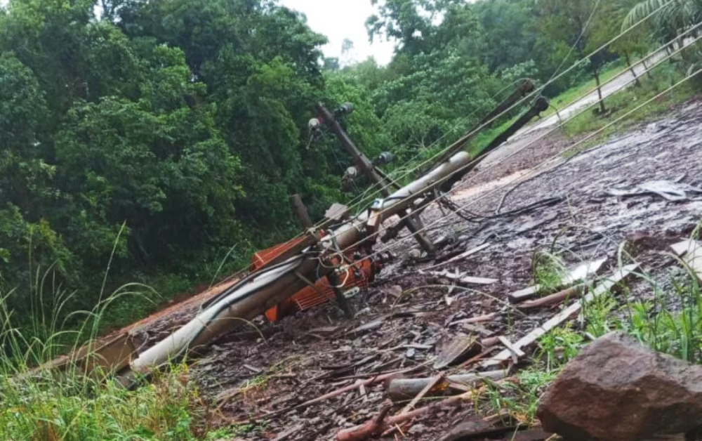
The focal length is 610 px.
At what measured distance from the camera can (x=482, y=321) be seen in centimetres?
521

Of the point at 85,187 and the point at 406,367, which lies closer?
the point at 406,367

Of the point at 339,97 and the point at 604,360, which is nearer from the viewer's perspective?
the point at 604,360

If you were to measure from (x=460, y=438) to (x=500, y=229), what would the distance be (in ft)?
19.6

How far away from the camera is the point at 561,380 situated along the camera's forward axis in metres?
2.50

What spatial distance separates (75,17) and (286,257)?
16.1m

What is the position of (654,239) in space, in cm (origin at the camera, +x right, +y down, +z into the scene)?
(273, 17, 552)

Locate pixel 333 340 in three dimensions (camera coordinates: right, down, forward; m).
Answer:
(-0.18, 1.22, 6.24)

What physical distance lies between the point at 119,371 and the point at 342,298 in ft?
7.92

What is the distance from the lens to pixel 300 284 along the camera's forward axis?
6.39 m

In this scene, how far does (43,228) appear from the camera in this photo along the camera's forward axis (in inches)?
609

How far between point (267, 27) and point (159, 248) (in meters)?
10.2

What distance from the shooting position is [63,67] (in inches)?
758

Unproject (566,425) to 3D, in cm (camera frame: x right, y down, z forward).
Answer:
(88, 84, 251)

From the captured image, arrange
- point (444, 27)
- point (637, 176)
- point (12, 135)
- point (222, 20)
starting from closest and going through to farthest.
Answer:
point (637, 176), point (12, 135), point (222, 20), point (444, 27)

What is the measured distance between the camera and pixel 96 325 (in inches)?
147

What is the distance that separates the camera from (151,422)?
3867 mm

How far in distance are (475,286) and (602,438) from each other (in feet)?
13.3

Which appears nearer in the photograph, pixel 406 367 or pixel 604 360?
pixel 604 360

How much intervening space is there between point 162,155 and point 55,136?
3.43m

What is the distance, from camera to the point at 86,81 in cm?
1956

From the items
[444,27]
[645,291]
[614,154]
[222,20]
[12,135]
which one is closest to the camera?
[645,291]

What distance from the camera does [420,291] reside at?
7.06 m
